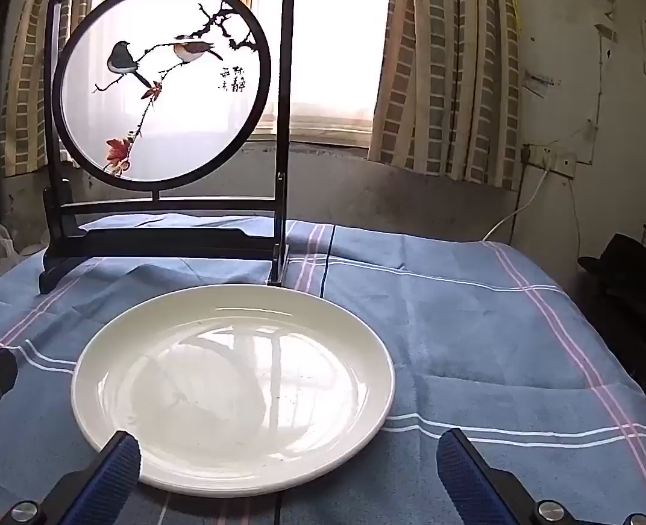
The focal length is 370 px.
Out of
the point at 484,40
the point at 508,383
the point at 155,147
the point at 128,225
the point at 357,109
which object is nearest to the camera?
the point at 508,383

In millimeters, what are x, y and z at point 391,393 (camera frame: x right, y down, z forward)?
(50, 91, 249)

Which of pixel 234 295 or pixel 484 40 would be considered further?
pixel 484 40

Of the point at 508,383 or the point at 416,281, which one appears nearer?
the point at 508,383

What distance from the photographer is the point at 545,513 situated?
0.058 m

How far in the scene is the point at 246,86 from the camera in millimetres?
423

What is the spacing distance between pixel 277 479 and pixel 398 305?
30.5 cm

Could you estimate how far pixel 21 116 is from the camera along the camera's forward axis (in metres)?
0.843

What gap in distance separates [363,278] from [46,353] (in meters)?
0.406

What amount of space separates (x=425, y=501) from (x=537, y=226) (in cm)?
113.9

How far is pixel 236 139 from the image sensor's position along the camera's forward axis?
0.444 m

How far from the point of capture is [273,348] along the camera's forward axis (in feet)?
1.096

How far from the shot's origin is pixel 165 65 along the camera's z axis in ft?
1.304

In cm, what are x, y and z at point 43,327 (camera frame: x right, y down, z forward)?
(-32.0, 6.1, 33.3)

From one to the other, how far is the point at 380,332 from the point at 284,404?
15.8 centimetres

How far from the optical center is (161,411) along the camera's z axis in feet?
0.805

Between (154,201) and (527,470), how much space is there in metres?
0.511

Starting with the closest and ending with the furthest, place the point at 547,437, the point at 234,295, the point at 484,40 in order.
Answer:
1. the point at 547,437
2. the point at 234,295
3. the point at 484,40

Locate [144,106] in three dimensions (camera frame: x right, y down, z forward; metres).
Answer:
(-0.221, -0.213, 0.413)

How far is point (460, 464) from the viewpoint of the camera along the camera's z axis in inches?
3.56

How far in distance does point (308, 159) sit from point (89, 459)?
1.043 meters

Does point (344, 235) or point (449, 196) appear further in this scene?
point (449, 196)

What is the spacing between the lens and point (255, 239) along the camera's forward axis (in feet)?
1.591
